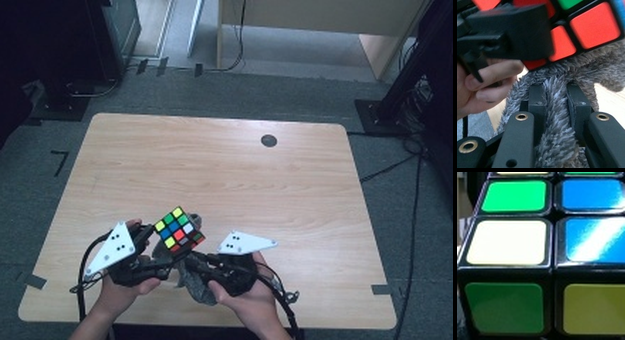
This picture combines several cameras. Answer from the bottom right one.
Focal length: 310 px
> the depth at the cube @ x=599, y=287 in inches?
Roughly 2.6 in.
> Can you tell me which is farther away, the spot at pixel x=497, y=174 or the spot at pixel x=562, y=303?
The spot at pixel x=497, y=174 lies farther out.
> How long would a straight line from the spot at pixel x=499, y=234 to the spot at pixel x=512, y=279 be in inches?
0.5 in
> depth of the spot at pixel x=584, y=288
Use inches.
Close to 2.6 in.
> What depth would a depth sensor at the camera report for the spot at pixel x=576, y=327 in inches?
Around 2.9 in.
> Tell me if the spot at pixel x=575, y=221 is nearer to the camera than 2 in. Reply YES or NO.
NO.
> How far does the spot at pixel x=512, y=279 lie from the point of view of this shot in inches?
The depth is 2.6 in.
